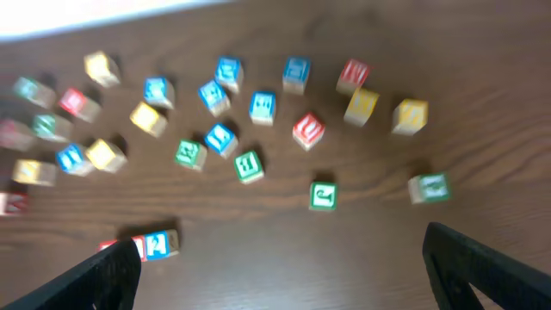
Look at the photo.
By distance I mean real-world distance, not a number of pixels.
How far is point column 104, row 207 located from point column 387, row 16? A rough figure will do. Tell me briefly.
Straight line: 20 inches.
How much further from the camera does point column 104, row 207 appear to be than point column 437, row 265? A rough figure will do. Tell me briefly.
Around 12 inches, I think.
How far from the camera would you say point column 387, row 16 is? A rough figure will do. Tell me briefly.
The camera is 17 inches from point column 387, row 16.
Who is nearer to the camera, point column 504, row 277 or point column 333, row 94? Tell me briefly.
Point column 504, row 277 is closer to the camera.
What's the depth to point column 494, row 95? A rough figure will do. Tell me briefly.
15 inches from the camera.
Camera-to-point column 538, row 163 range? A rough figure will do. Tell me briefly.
Close to 14 inches.
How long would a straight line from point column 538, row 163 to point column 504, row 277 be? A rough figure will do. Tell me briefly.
Best guess: 16 inches.
